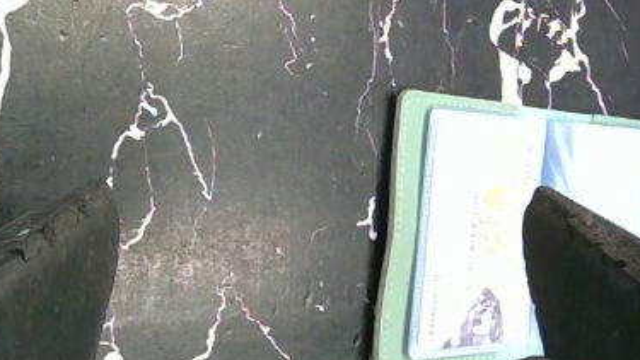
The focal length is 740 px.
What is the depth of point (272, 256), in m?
0.249
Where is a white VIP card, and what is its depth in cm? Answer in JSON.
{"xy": [485, 149], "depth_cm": 28.4}
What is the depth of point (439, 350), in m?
0.275
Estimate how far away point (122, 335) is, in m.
0.224
